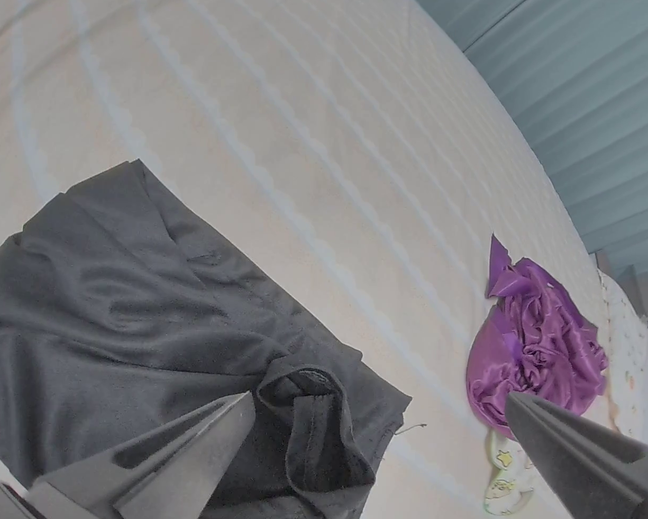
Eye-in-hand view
Q: In terms of distance from the camera, by what margin does the spot at x=551, y=156 exceed the spot at x=229, y=269?
A: Approx. 86.1 cm.
Q: Say the depth of the spot at x=204, y=277.
A: Approx. 17.4 cm.
Q: What depth would a depth sensor at the camera report for the spot at x=490, y=497?
A: Approx. 23.0 cm.
Q: Range to the spot at x=459, y=511?
A: Approx. 21.1 cm.
Q: Please report the distance between the lens and the spot at x=316, y=259.
A: Approx. 23.8 cm.
